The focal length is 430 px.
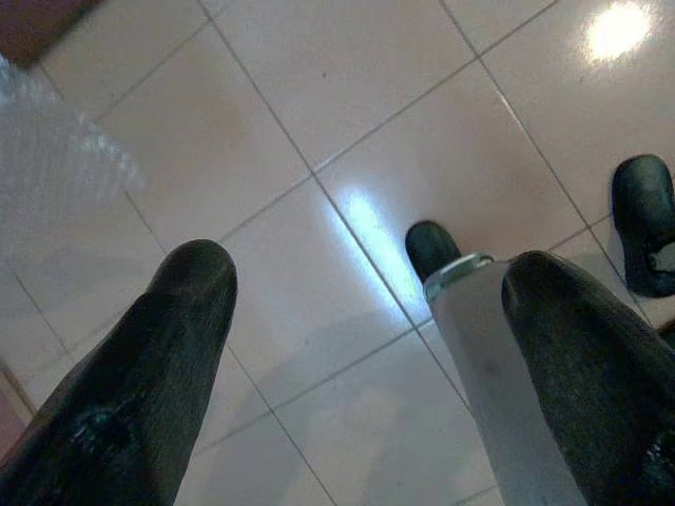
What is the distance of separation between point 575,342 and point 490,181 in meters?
0.585

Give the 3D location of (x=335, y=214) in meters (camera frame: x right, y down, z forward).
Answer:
(-0.008, -0.060, 0.671)

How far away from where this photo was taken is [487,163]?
2.013ft

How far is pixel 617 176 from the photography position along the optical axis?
60.4 cm

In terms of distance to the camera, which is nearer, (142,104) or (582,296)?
(582,296)

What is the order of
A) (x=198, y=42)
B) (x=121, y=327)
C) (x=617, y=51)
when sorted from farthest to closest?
(x=198, y=42), (x=617, y=51), (x=121, y=327)

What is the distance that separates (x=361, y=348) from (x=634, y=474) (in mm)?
648

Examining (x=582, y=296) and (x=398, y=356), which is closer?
(x=582, y=296)

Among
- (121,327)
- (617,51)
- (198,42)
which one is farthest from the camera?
(198,42)

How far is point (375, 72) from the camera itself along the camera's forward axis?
2.051ft

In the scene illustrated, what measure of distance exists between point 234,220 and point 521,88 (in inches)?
18.90

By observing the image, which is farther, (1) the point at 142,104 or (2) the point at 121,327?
(1) the point at 142,104

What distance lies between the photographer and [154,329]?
0.219 ft

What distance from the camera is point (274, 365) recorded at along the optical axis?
28.98 inches

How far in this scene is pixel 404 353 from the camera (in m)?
0.680

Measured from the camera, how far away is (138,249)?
0.753 m

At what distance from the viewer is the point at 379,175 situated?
0.649m

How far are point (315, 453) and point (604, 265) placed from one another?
0.563 metres

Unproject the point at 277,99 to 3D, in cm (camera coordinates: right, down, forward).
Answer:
(-9.9, -24.0, 66.2)

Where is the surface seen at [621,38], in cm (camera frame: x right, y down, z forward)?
(37.4, -28.6, 56.0)

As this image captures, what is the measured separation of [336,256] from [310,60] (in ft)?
0.998

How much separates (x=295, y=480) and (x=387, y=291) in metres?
0.398

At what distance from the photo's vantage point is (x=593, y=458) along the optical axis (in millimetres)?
70
